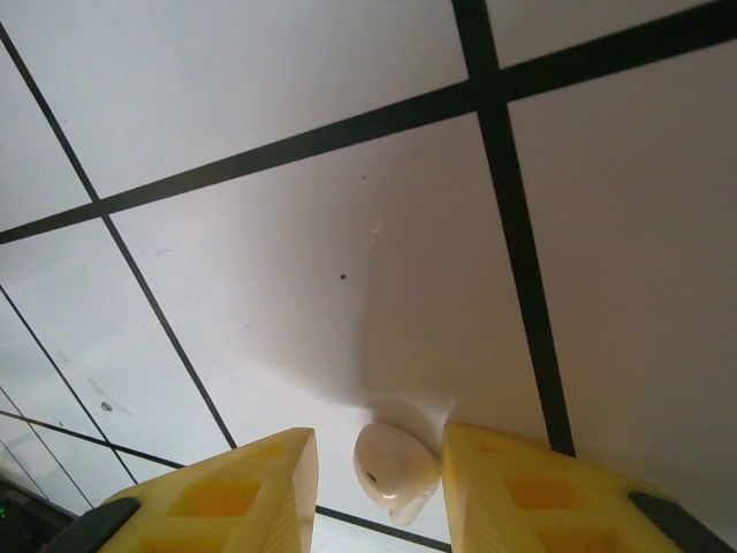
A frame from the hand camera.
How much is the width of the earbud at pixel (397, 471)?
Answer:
approximately 2.0 centimetres
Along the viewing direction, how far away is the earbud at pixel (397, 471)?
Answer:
approximately 9.4 centimetres
